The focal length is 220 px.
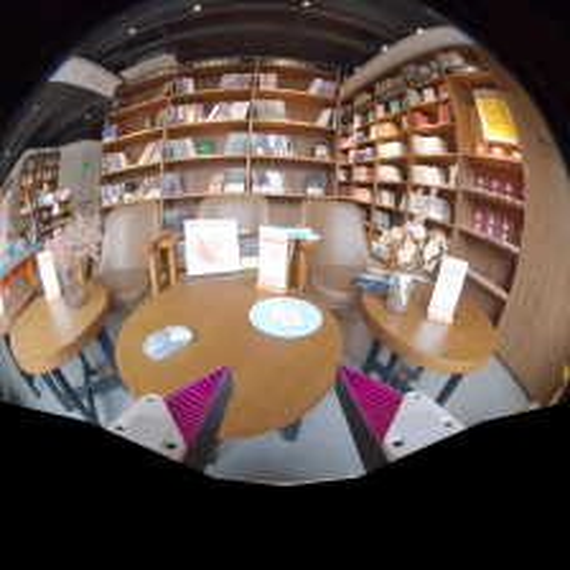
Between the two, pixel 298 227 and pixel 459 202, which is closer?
pixel 298 227

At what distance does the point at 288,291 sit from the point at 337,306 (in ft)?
1.17

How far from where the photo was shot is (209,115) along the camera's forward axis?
5.365 ft

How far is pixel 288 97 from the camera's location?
166.5 centimetres

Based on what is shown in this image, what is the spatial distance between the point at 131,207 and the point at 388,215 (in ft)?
10.31

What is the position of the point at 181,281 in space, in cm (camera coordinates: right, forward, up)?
(-50.9, 101.9, 1.4)

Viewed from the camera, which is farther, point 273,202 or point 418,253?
point 273,202

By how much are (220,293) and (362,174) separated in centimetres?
349.6

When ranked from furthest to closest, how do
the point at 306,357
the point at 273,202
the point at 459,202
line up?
the point at 273,202, the point at 459,202, the point at 306,357

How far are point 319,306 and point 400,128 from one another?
3.00 meters

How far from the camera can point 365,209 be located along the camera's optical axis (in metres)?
3.53

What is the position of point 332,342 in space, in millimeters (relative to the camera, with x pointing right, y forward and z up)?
(113, 519, -141)

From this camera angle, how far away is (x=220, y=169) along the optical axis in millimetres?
2054

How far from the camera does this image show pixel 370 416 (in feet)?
0.29

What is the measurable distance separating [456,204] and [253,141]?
194.9 centimetres

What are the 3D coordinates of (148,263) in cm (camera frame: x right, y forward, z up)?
(-82.8, 116.7, 12.6)

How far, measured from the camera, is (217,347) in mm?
475

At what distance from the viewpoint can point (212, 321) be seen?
565 mm

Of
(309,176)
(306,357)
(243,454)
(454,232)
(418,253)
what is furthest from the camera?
(309,176)

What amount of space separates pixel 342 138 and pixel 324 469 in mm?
4840

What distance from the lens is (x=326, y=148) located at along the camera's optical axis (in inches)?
76.76

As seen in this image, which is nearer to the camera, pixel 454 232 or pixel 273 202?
pixel 454 232

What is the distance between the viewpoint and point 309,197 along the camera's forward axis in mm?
2156
